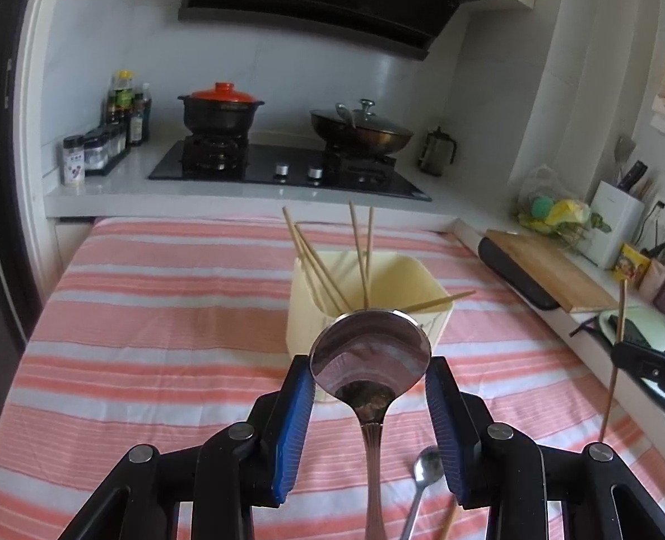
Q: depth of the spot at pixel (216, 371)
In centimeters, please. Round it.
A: Looks like 38 cm.
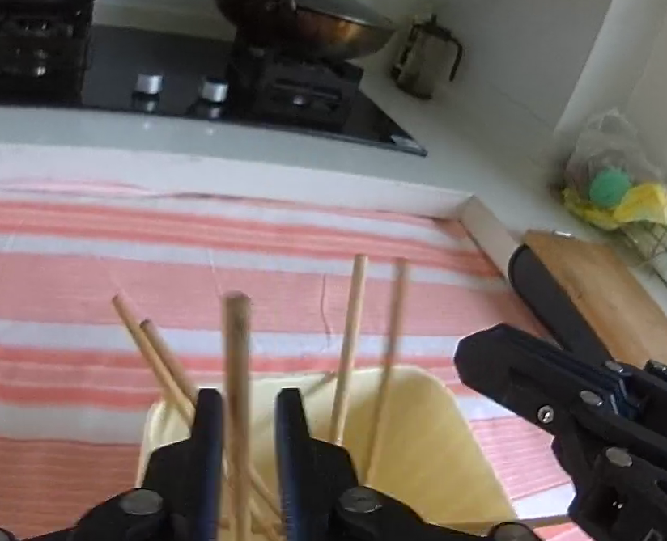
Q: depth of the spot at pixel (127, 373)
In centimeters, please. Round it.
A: Looks like 34 cm.
